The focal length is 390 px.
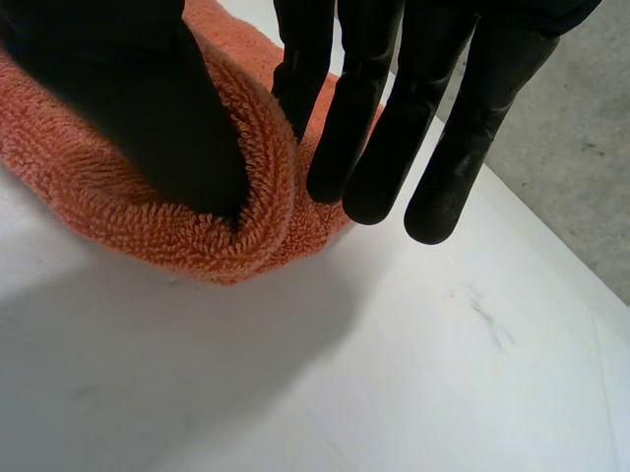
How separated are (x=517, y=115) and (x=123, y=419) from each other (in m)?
0.597

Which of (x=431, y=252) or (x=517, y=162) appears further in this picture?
(x=517, y=162)

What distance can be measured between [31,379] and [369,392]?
0.365 ft

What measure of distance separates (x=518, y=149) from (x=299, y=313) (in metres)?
0.521

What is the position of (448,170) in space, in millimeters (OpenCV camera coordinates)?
(42, -19, 119)

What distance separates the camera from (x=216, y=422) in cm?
11.2

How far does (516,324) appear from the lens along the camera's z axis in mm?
267

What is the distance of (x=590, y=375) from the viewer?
28.9 cm

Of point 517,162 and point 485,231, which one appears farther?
point 517,162

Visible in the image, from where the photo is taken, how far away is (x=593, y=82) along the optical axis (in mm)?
489

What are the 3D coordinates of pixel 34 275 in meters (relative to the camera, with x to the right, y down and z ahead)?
(-0.079, 0.012, 0.109)

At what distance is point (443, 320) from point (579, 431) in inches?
4.26

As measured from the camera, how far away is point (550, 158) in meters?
0.535

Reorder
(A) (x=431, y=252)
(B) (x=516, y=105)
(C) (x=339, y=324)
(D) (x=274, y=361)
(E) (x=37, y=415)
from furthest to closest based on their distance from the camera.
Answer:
(B) (x=516, y=105)
(A) (x=431, y=252)
(C) (x=339, y=324)
(D) (x=274, y=361)
(E) (x=37, y=415)

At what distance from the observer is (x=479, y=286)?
0.273 m

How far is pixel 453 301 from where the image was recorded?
0.237 meters

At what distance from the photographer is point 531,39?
0.322ft

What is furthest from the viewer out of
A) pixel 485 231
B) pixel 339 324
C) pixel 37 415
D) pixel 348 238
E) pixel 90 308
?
pixel 485 231

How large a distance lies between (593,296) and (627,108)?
24.1cm

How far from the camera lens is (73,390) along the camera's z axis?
97 mm

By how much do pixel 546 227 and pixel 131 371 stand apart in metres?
0.591

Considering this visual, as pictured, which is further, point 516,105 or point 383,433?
point 516,105

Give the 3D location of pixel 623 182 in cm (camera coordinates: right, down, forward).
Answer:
(40.8, -6.6, 50.2)
